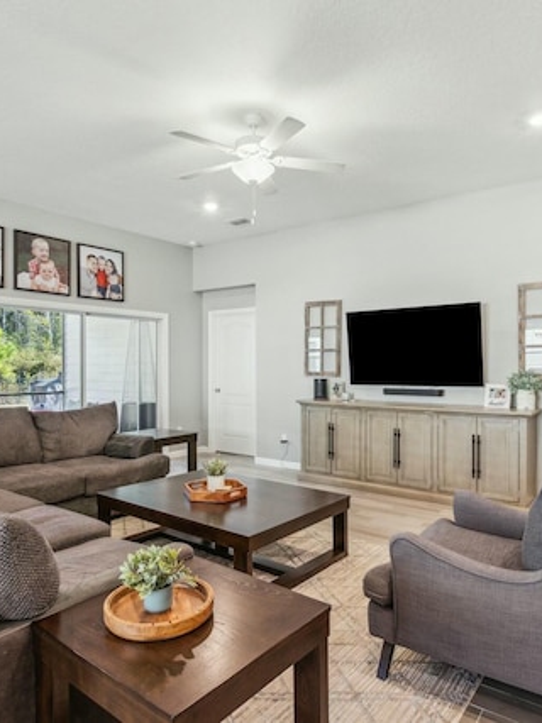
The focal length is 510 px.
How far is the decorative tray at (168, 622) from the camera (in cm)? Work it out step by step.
Edge pixels: (102, 618), (213, 606)
Physical span ≈ 32.3 cm
Apparent span = √((213 - 102)² + (618 - 606)²) = 112 px
Distance from the camera = focal length · physical span / apparent span = 510 · 32.3 / 112 = 147.1 cm
